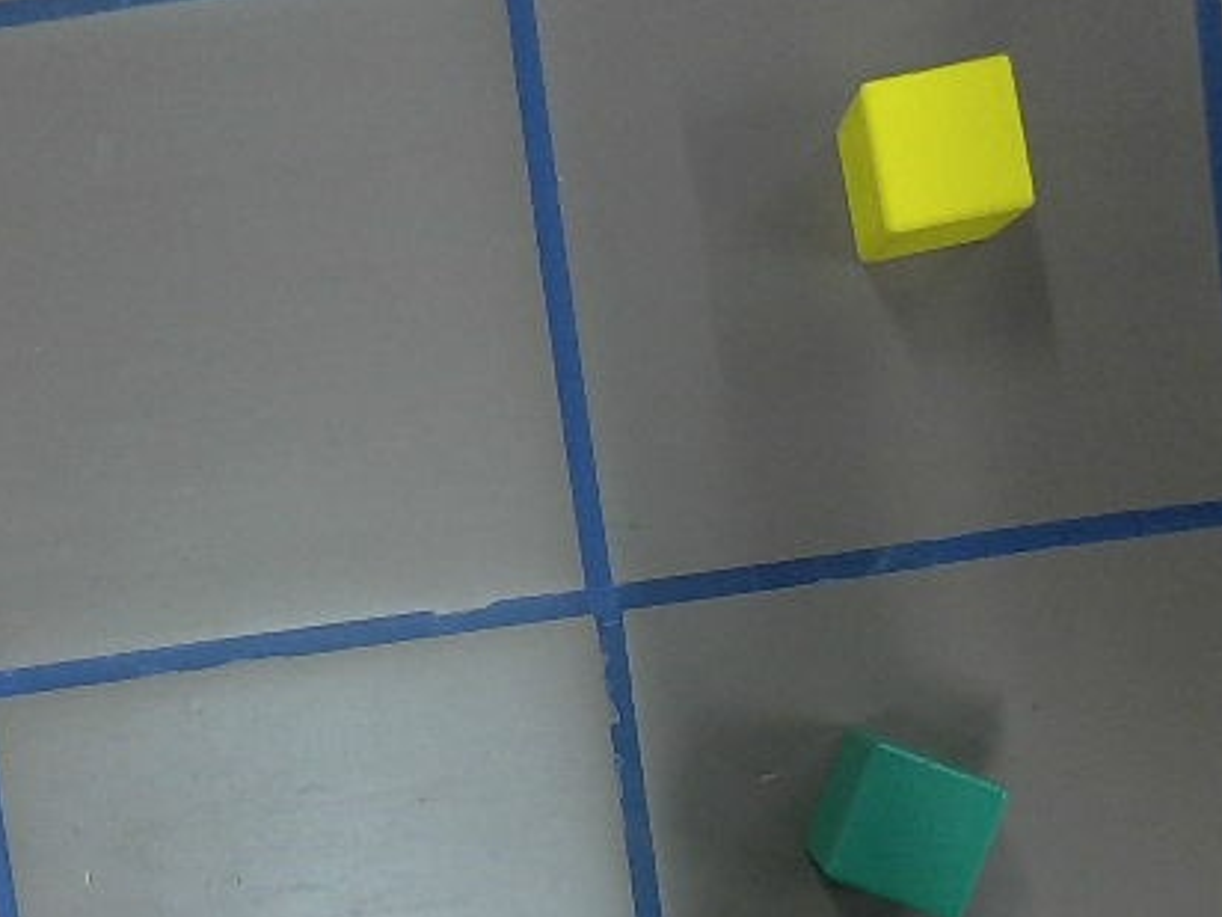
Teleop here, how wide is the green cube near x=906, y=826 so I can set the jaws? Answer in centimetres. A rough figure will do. It's about 6 centimetres across.
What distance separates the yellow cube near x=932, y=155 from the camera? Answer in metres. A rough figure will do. The yellow cube near x=932, y=155 sits about 0.45 metres away.
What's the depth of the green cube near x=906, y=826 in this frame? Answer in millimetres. 464 millimetres.
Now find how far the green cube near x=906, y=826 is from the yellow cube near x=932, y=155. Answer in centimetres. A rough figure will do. roughly 22 centimetres
